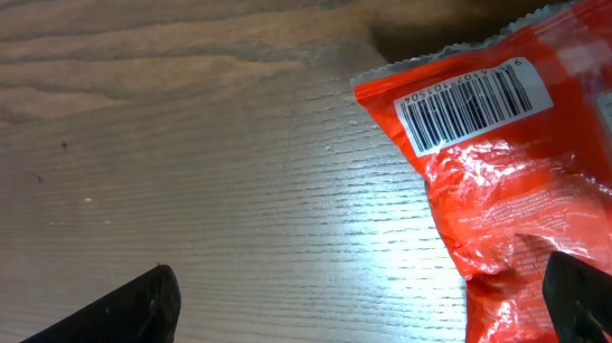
The TCP reaches the barcode after a tool-frame translation of 40 millimetres right, 41 millimetres up and 38 millimetres forward.
